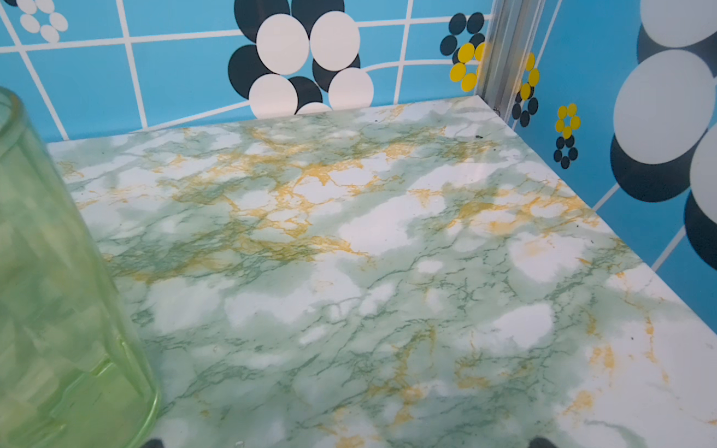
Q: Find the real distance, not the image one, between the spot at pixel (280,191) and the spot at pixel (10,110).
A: 207 mm.
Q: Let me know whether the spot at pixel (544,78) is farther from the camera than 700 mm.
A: Nope.
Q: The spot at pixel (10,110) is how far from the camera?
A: 104 mm.
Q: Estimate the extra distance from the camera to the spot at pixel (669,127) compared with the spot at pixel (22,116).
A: 197 mm.
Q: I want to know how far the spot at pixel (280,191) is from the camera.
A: 308 mm.
